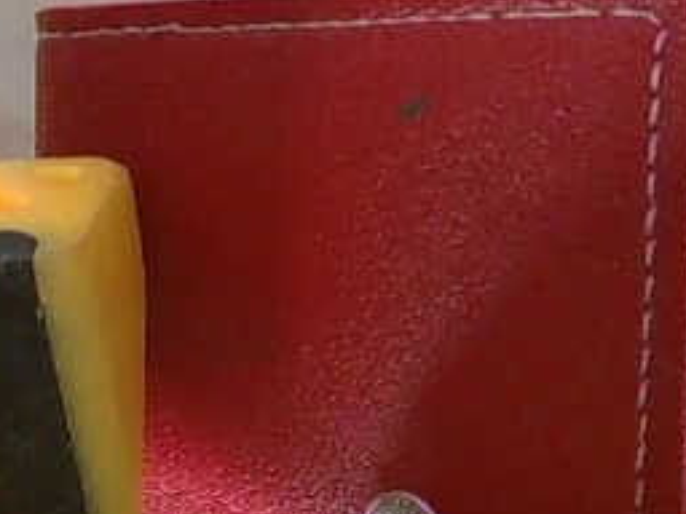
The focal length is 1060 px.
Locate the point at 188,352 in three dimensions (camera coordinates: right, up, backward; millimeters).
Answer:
(-17, -10, -113)

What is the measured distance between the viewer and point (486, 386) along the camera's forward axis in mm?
97

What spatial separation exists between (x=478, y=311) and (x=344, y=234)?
15 millimetres

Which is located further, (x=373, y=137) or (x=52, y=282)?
(x=373, y=137)

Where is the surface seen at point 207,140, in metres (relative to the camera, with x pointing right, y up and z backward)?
(-0.014, 0.012, -0.107)

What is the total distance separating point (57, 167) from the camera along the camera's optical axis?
102 mm

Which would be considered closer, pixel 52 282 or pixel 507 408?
pixel 52 282

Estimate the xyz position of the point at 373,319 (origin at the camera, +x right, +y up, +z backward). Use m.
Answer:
(0.003, -0.006, -0.102)

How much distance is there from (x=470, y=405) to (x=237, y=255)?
0.028 metres

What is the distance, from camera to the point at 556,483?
0.095 meters

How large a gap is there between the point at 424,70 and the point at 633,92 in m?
0.019

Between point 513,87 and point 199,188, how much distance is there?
3.5cm

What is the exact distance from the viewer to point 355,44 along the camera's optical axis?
0.098 m

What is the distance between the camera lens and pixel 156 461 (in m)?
0.117

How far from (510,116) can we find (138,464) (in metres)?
0.045

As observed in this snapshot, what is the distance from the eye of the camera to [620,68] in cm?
8.7

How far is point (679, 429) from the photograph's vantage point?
9.0cm

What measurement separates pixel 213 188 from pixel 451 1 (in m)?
0.031

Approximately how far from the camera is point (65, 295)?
0.247 ft

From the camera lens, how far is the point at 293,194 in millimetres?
104
